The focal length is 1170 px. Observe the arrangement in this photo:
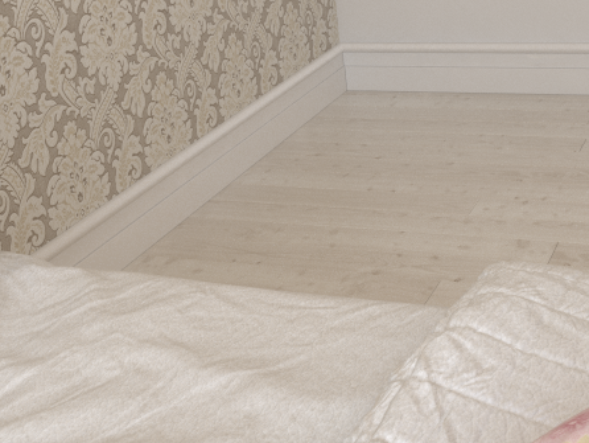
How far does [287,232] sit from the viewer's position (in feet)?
8.91

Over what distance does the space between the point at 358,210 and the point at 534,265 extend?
159 cm

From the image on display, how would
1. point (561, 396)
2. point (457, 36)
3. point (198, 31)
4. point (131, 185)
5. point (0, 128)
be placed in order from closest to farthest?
point (561, 396), point (0, 128), point (131, 185), point (198, 31), point (457, 36)

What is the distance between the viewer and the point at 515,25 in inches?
136

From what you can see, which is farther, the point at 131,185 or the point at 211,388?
the point at 131,185

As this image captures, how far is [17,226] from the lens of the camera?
90.3 inches

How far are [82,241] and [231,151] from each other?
2.20 ft

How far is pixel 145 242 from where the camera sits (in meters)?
2.70

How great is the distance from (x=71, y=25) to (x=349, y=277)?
30.5 inches

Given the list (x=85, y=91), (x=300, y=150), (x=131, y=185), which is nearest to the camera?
(x=85, y=91)

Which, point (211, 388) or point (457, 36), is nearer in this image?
point (211, 388)

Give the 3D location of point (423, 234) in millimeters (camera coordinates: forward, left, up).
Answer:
(2615, -286, -28)

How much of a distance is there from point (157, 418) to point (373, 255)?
4.89ft

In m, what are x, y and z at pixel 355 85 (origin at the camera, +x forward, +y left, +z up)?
(3.73, -0.20, 0.43)

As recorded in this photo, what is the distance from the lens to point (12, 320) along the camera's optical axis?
129 centimetres

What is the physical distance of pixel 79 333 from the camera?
124cm

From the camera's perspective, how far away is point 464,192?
2.82 m

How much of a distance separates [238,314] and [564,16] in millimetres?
2381

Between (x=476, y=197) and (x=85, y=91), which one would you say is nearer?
(x=85, y=91)

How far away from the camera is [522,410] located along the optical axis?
95 cm

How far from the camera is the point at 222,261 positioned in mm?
2603

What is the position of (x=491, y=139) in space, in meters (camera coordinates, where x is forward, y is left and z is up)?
(3.15, -0.54, 0.22)

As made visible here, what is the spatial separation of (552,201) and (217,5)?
97 cm
